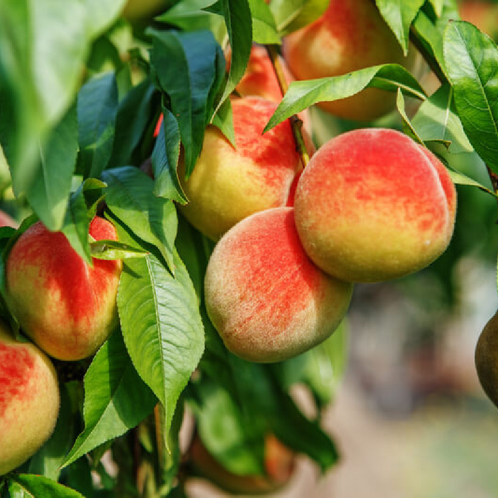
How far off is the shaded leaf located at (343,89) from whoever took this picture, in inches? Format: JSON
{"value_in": 17.9}

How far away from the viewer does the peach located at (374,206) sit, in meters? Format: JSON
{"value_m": 0.428}

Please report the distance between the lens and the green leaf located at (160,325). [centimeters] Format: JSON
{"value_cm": 44.3}

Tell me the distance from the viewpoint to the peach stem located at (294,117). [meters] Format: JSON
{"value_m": 0.491}

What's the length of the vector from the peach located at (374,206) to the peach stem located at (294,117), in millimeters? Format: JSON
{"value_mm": 84}

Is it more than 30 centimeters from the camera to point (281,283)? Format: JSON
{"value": true}

